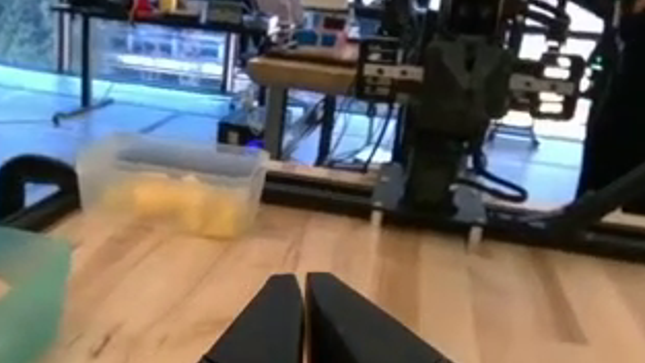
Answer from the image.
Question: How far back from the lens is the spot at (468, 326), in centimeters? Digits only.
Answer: 55.0

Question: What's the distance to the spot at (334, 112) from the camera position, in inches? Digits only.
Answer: 127.3

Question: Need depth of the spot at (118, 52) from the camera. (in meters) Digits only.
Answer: 4.774

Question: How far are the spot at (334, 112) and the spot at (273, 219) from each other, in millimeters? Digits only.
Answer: 2530

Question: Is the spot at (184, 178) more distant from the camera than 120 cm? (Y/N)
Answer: N.

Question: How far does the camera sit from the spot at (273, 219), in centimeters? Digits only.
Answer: 73.2

